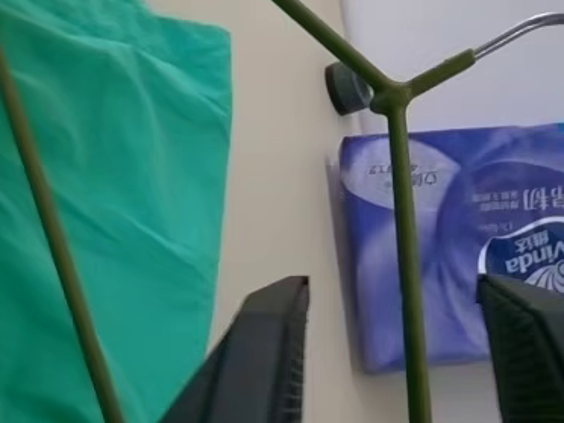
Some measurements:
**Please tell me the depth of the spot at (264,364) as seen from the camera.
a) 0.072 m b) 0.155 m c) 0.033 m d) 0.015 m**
a

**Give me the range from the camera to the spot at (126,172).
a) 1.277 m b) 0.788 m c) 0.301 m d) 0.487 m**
c

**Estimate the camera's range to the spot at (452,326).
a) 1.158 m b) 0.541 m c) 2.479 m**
b

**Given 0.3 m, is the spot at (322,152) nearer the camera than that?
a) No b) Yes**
a

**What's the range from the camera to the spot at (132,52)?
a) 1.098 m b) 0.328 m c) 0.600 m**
b

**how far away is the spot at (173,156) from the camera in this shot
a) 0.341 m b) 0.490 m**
a

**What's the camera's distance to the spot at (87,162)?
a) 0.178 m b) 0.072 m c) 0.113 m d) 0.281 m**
d

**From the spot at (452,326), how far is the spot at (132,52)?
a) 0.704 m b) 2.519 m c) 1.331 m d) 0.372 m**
d

